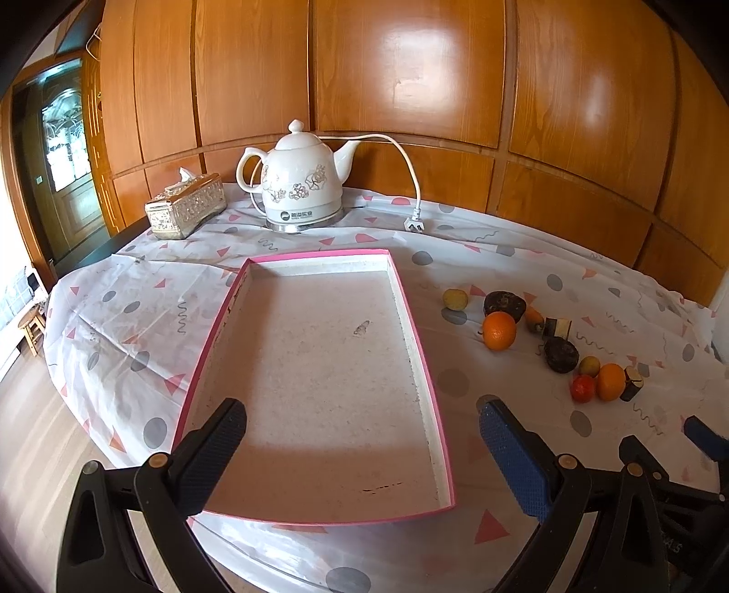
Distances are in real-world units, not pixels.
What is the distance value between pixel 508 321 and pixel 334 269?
0.711ft

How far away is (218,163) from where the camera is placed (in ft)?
2.009

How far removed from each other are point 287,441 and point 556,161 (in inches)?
22.98

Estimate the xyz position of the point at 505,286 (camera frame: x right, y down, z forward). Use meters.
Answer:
(0.198, -0.043, 0.348)

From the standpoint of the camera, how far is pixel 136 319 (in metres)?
0.294

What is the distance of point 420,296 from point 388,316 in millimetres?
55

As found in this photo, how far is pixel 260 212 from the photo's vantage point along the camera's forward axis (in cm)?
51.3

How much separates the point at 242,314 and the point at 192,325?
0.225 ft

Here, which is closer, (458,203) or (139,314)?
(139,314)

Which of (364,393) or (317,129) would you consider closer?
(364,393)

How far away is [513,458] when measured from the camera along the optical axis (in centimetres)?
7.3

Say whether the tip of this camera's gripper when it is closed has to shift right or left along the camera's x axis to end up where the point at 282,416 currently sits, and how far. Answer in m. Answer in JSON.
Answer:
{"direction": "left", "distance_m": 0.063}

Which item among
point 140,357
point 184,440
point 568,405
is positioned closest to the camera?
point 184,440

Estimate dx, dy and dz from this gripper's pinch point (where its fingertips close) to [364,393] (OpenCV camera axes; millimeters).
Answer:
(2, 27, 92)

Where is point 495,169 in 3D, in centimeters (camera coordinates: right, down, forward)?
(24.9, -27.5, 42.8)

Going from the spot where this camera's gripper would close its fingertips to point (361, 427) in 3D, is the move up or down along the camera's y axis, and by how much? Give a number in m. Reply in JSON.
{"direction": "down", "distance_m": 0.048}

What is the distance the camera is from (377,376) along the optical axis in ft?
0.771

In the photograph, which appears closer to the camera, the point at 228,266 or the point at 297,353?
the point at 297,353

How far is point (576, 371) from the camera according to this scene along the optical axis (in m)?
0.238

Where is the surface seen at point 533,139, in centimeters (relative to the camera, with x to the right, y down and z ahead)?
(30.8, -31.8, 35.6)

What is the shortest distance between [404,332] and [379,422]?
98 millimetres

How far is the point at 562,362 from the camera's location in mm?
231

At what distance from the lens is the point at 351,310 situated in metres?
0.298

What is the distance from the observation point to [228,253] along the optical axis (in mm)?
415

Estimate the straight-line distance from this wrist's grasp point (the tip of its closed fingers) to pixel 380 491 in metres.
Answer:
0.088

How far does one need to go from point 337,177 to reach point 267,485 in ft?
1.501

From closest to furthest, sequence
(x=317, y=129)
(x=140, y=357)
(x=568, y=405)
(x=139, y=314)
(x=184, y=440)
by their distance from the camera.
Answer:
(x=184, y=440) → (x=568, y=405) → (x=140, y=357) → (x=139, y=314) → (x=317, y=129)
